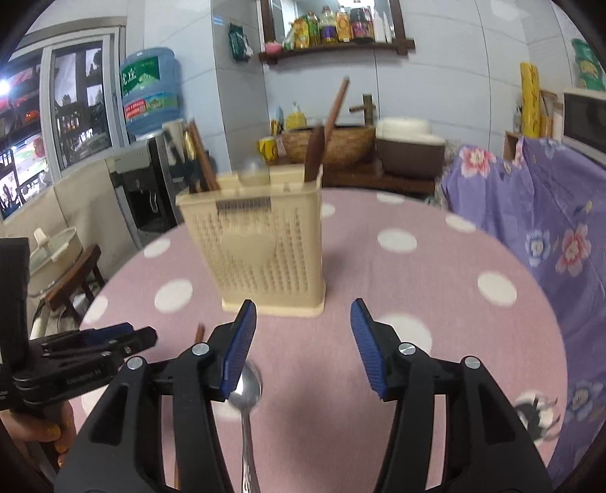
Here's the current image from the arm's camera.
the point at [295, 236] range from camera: 0.207 m
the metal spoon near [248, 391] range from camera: 0.175 m
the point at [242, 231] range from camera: 0.211 m
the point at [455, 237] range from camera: 0.365 m
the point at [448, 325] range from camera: 0.219 m
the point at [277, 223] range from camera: 0.203 m
